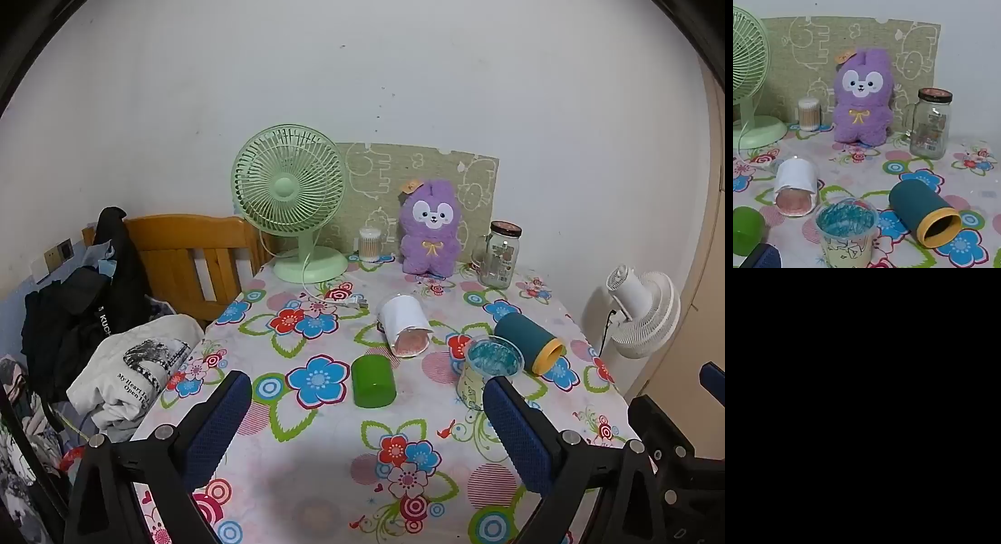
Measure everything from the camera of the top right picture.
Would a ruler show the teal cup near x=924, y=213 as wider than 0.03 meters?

yes

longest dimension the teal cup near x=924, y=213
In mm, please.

approx. 118 millimeters

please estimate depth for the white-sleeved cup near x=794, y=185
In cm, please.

approx. 39.3 centimeters

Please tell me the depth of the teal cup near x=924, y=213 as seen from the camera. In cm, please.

approx. 37.0 centimeters

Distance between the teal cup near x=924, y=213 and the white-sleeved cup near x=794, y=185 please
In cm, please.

approx. 18.9 centimeters

